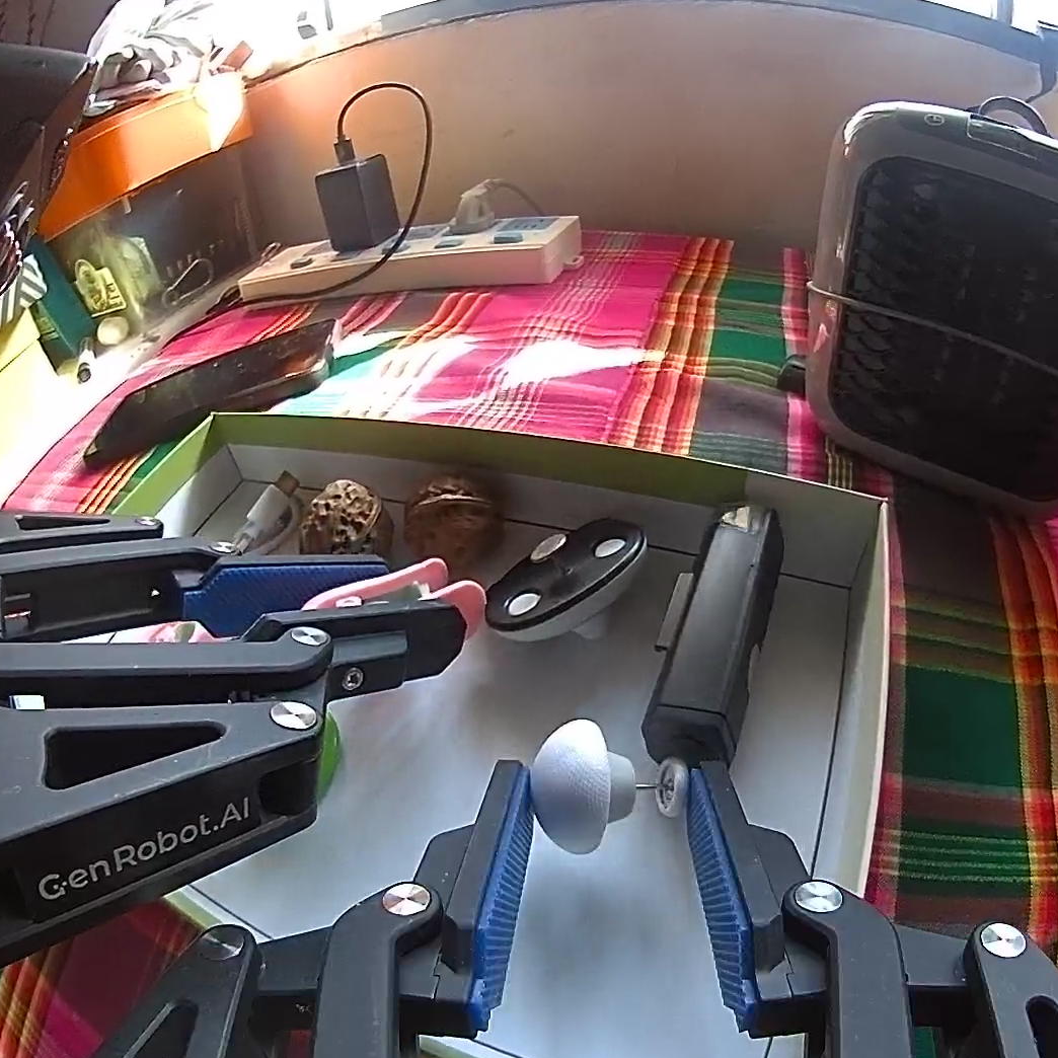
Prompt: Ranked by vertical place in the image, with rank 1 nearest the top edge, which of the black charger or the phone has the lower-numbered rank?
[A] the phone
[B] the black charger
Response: B

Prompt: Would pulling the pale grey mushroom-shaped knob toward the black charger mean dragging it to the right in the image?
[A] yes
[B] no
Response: B

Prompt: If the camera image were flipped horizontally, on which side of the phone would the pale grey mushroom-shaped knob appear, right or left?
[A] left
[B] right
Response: A

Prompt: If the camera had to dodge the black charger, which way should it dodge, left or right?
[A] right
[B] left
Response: A

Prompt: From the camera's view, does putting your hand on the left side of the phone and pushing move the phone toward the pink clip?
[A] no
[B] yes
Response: B

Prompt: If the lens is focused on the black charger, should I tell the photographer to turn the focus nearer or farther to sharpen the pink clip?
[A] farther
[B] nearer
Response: B

